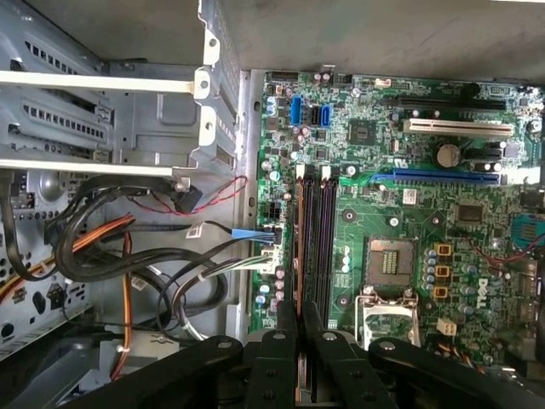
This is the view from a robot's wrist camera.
What distance is the motherboard seen at [409, 196] from the camera at in meters? Round it. Return JSON.
Answer:
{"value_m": 0.29}
What distance is the spot at [454, 31] from the camera at in meters? Round it. Return JSON.
Answer:
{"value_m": 0.21}
What distance is the spot at [475, 329] from the camera at in meters? Round it. Return JSON.
Answer:
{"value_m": 0.29}
What distance is the spot at [426, 25] from the camera at in meters? Round it. Return JSON.
Answer:
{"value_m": 0.20}
